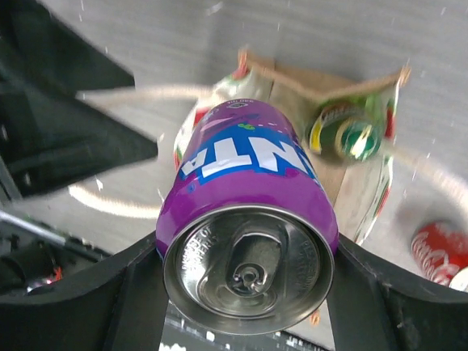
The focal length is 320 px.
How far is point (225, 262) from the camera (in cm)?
9.8
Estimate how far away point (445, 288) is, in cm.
7.8
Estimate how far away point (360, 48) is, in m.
0.357
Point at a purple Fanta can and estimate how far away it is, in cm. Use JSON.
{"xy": [248, 235], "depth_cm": 9.1}
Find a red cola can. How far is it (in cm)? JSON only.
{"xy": [442, 251], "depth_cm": 30.9}
